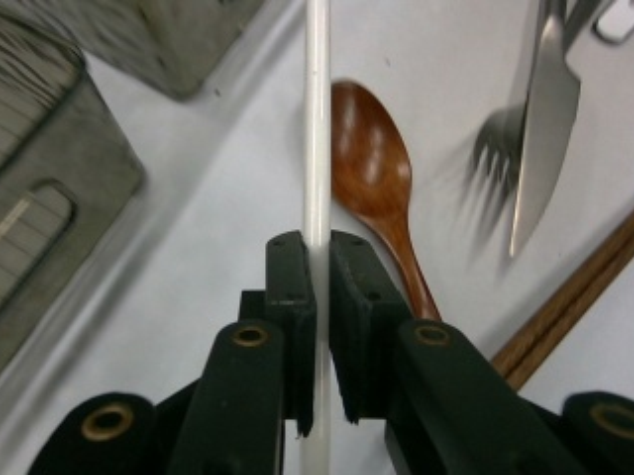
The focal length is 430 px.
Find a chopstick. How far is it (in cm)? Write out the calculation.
Position in the image: (516, 361)
Endpoints: (592, 255), (616, 276)
Span in pixels = √((616 - 592)² + (276 - 255)²) = 32 px
Physical span ≈ 1.3 cm
Distance from the camera = focal length · physical span / span in pixels = 430 · 1.3 / 32 = 17.5 cm
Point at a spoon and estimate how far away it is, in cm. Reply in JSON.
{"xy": [371, 163], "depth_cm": 18.9}
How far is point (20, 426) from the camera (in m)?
0.168
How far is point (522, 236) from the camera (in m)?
0.178
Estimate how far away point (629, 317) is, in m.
0.185
